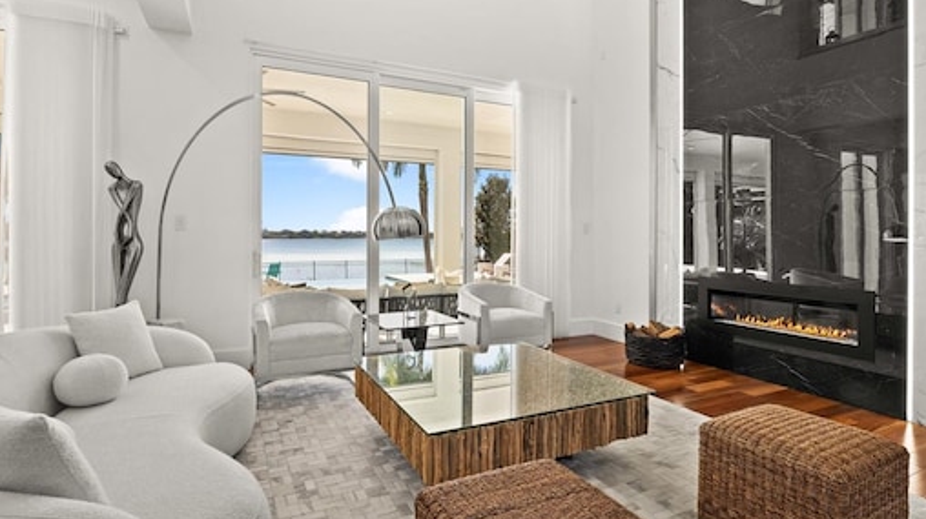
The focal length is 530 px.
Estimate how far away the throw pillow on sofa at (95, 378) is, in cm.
228.3
